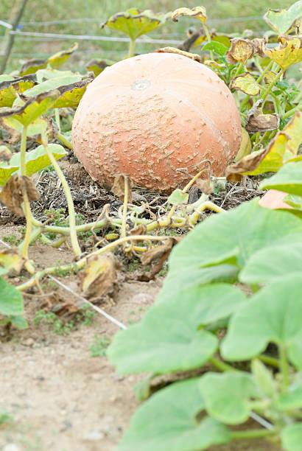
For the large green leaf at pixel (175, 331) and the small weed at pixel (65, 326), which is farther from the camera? The small weed
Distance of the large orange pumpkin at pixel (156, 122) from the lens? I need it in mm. Approximately 2023 millimetres
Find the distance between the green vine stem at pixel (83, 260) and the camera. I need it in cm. Approximately 164.3 centimetres
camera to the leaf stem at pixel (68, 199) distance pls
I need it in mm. Approximately 1738 millimetres
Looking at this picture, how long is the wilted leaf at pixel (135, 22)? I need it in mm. Approximately 198 millimetres
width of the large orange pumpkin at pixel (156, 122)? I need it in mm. Approximately 412 millimetres
